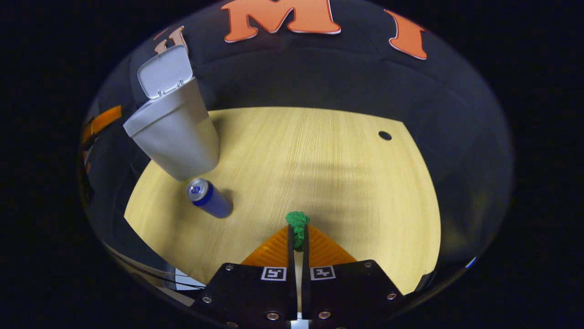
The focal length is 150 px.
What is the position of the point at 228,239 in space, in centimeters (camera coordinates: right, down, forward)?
(-13.1, 16.5, 24.7)

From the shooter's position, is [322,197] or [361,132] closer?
[322,197]

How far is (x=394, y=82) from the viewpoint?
322mm

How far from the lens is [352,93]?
16.74 inches

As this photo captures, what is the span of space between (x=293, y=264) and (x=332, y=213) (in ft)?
0.709

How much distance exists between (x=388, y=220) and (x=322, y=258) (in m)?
0.258

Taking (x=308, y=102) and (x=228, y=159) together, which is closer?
(x=228, y=159)

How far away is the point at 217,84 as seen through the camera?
0.454 m

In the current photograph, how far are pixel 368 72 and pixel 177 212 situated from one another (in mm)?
741

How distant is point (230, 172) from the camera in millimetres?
353

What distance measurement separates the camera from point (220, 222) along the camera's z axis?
10.65 inches

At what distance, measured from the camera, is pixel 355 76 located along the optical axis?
361 millimetres

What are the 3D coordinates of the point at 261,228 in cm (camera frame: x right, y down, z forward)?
(-6.1, 13.4, 26.2)

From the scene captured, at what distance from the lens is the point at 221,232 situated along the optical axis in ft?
0.839

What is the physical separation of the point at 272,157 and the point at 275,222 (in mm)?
187

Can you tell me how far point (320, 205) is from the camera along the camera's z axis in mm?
288

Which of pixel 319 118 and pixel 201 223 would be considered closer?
pixel 201 223
